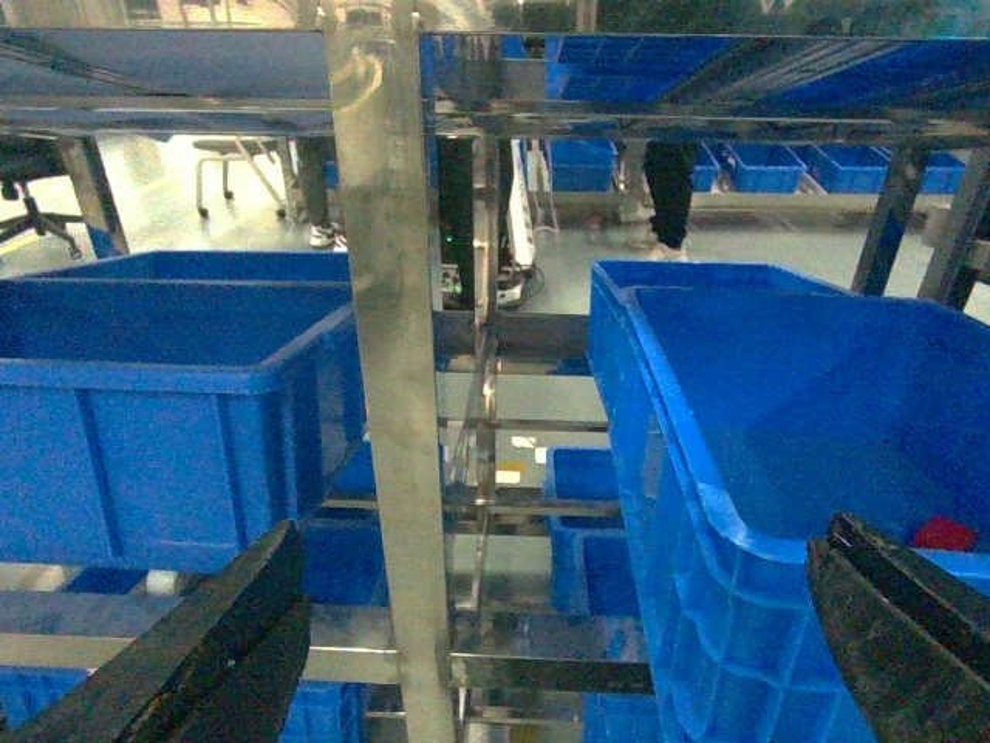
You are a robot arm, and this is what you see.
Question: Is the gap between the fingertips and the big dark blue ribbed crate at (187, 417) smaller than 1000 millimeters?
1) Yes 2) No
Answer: 1

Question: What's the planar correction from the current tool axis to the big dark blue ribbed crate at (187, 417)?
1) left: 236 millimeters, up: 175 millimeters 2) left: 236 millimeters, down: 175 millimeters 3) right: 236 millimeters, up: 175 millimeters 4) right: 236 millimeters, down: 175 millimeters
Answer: 2

